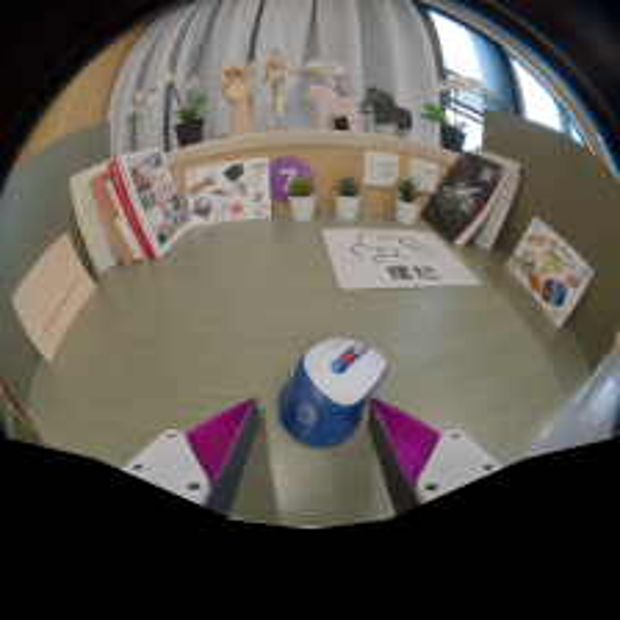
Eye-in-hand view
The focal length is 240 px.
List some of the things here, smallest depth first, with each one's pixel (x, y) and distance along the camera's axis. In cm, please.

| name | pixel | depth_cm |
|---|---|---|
| blue and white mouse | [322, 405] | 16.5 |
| book | [150, 203] | 37.9 |
| sticker sheet | [361, 258] | 38.8 |
| book | [466, 197] | 42.5 |
| small potted succulent | [303, 192] | 48.8 |
| small potted succulent | [347, 195] | 49.4 |
| sticker sheet | [231, 189] | 49.8 |
| small potted succulent | [408, 203] | 50.7 |

